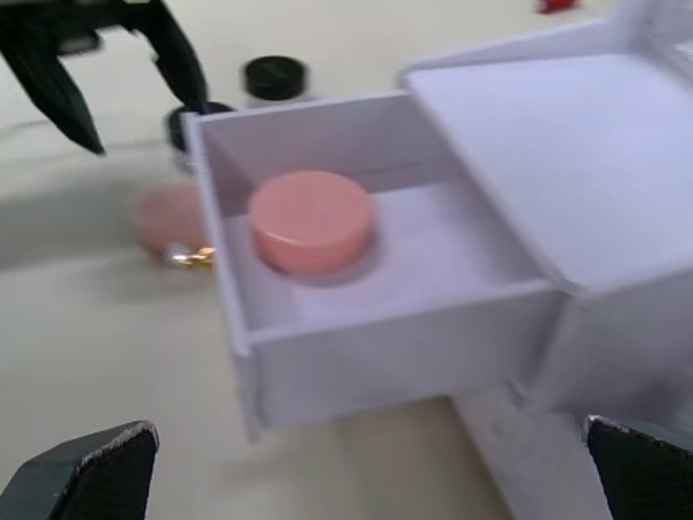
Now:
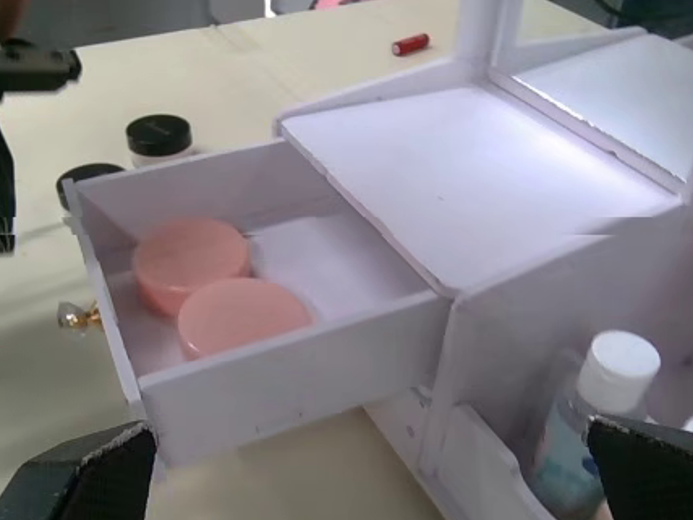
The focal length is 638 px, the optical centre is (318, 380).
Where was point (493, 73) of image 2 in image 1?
[655, 40]
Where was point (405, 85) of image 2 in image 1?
[551, 45]
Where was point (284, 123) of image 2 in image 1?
[410, 76]
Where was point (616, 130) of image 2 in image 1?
out of view
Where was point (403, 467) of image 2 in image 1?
[483, 463]
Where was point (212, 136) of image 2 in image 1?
[329, 83]
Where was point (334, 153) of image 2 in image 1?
[460, 114]
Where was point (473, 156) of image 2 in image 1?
[618, 134]
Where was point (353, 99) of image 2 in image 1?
[490, 56]
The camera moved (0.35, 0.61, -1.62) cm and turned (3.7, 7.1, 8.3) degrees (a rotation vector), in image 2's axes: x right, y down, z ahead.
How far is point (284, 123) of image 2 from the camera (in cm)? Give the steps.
Match in image 1: (410, 76)
Lens distortion: small
Without the rotation = (410, 76) rotated by (-3.7, -7.1, -8.3) degrees = (289, 123)
Parallax in x = 289 − 284 = 5 px, too small to triangulate
Depth by eye ≈ 31.4 cm
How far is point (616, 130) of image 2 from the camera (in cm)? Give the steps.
Match in image 1: out of view, so can't triangulate
Depth by eye ≈ 29.3 cm
